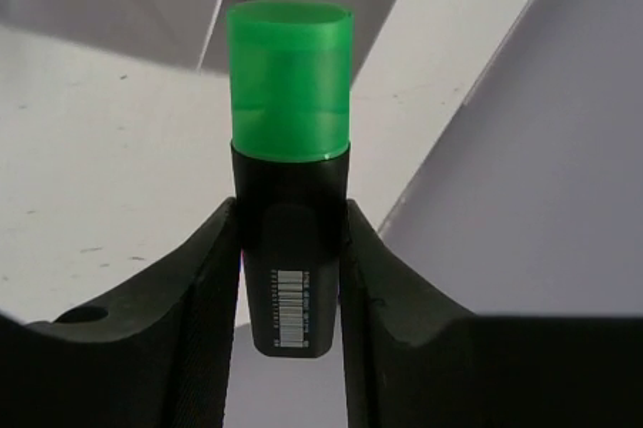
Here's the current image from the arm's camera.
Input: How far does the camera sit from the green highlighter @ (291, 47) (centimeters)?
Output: 11.0
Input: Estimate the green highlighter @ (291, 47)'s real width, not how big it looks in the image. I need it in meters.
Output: 0.025
